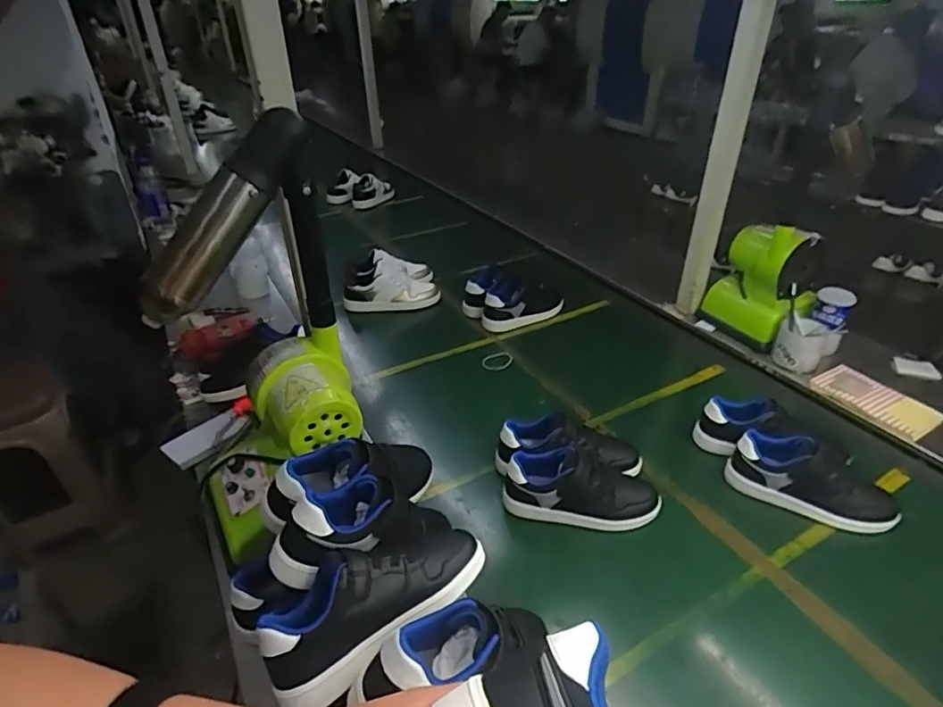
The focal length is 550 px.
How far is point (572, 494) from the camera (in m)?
0.765
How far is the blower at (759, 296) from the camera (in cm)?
115.6
